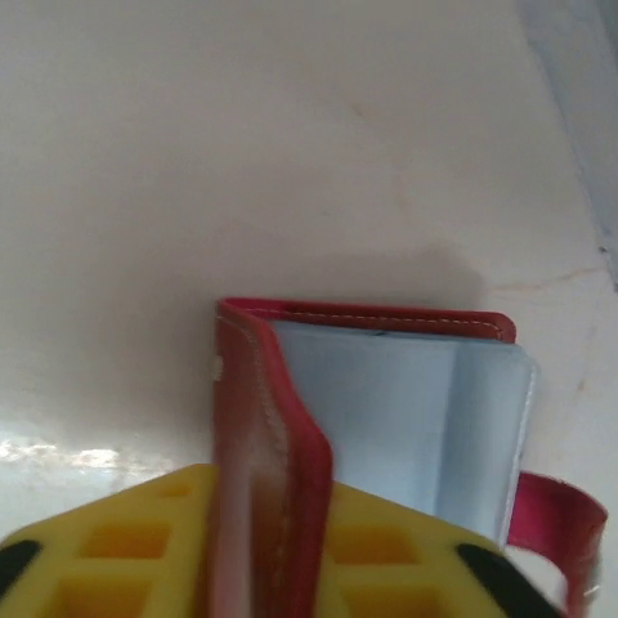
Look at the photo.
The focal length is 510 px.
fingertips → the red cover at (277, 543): 27 millimeters
